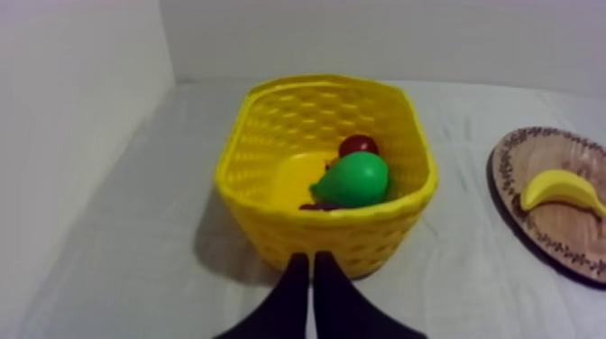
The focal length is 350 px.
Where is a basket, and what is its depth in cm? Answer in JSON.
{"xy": [306, 111], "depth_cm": 42.1}
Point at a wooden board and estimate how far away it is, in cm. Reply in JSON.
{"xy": [560, 231], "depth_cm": 31.9}
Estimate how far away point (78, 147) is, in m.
0.39
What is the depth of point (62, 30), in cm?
33.4
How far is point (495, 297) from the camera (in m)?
0.28
